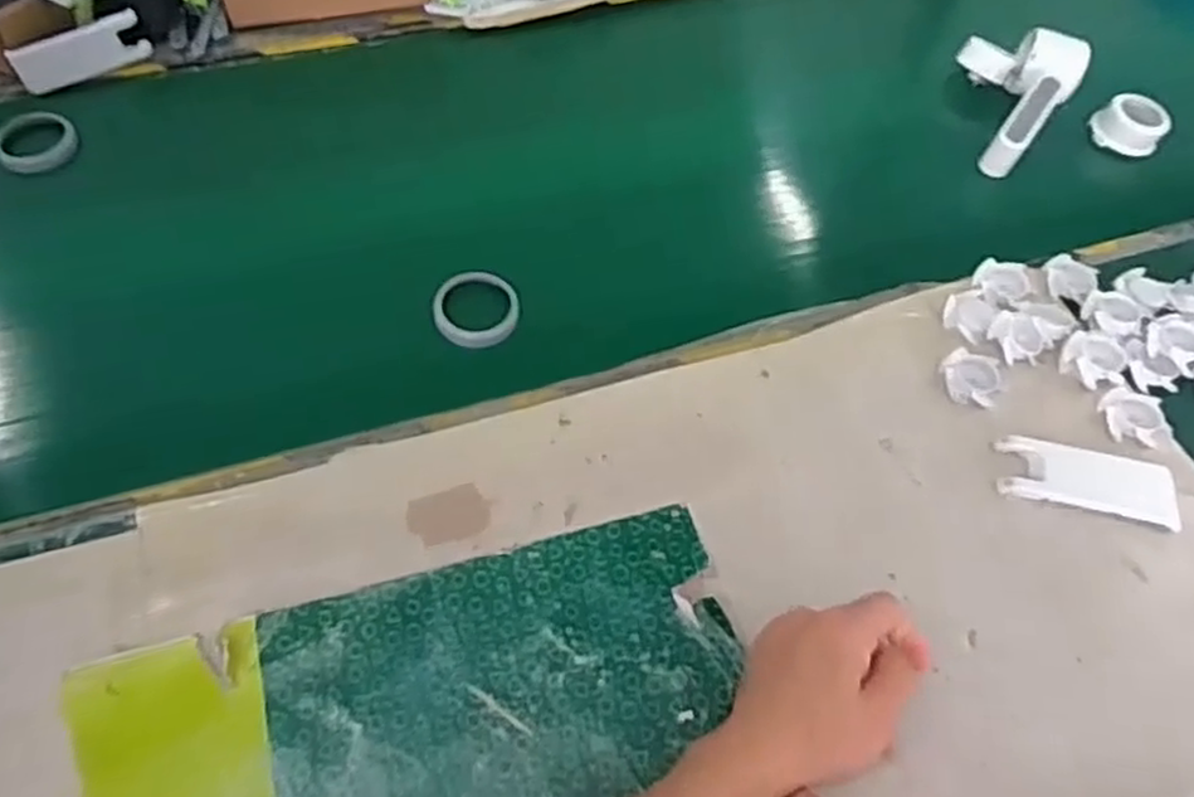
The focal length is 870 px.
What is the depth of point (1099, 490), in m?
0.534
